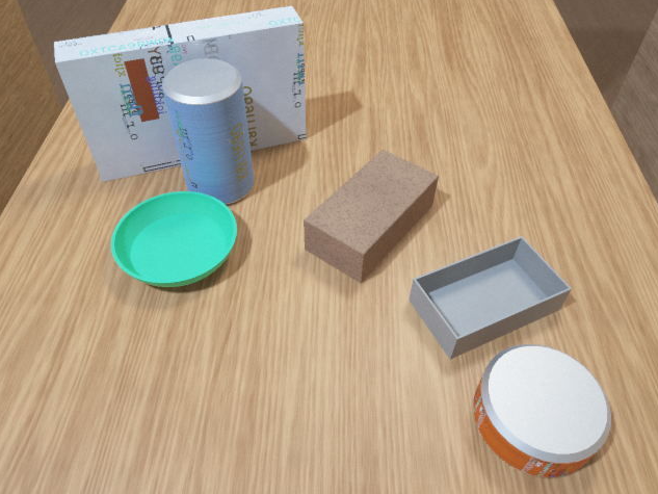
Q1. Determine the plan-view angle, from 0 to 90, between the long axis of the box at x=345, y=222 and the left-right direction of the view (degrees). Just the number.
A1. 52

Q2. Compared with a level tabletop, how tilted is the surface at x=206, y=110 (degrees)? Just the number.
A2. 90

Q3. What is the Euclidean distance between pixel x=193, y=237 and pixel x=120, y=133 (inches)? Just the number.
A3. 5

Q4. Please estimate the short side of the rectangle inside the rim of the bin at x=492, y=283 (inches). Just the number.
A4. 2

